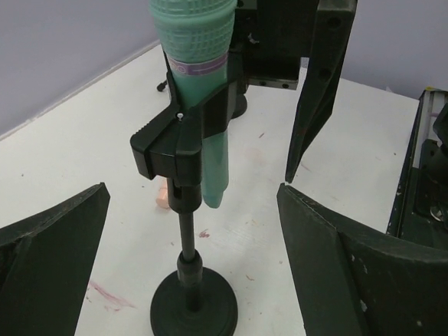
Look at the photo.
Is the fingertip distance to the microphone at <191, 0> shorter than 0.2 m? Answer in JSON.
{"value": true}
